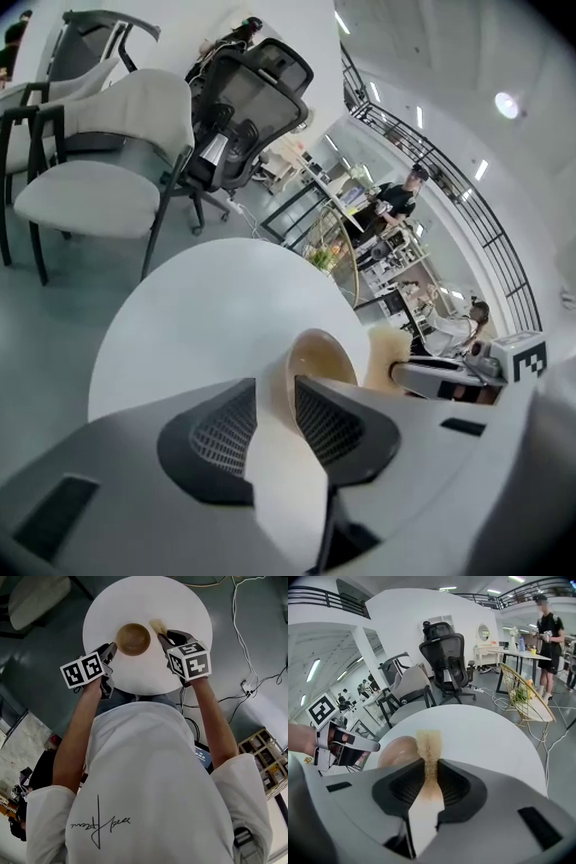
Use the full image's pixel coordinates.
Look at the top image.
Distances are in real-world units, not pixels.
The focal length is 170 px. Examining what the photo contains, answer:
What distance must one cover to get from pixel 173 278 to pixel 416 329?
6.649ft

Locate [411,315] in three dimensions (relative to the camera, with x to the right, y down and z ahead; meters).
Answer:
(1.254, 0.271, 1.537)

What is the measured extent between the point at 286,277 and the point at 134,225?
1.438 ft

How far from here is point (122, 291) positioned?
0.580m

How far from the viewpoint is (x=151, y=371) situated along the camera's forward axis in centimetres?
9.5

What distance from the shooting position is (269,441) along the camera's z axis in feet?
0.424

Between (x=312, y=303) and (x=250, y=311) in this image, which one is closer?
(x=250, y=311)

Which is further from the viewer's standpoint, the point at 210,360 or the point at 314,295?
the point at 314,295

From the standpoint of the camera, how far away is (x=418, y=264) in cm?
388.5

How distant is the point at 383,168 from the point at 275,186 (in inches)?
123.16

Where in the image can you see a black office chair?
(253,90)

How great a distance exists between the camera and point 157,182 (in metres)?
0.979

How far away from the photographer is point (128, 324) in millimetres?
96

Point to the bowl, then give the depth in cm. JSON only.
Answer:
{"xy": [332, 361], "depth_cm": 17.8}

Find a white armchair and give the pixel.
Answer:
(99, 181)

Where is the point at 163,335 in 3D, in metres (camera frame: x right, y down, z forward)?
(-0.101, 0.039, 0.114)

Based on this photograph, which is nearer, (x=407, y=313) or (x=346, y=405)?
(x=346, y=405)

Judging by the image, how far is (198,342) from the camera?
0.135 meters

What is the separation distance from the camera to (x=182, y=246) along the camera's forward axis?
93.1 cm

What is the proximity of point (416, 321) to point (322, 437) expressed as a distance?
199.1 centimetres
